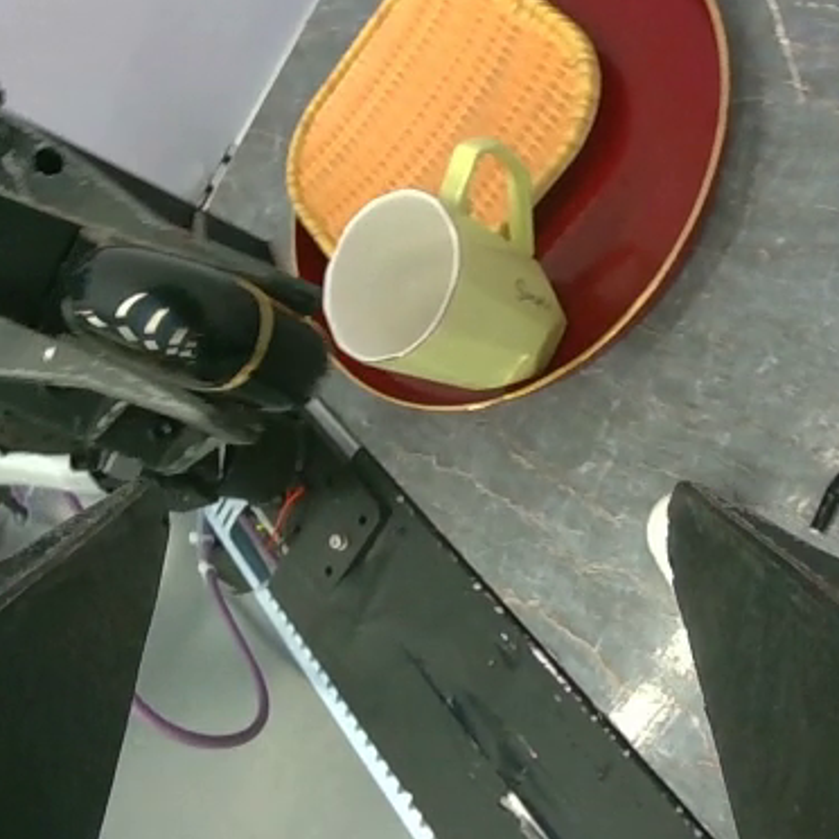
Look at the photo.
Prompt: Is the separation between the red plate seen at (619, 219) and the tool tip below 68 centimeters?
Response: yes

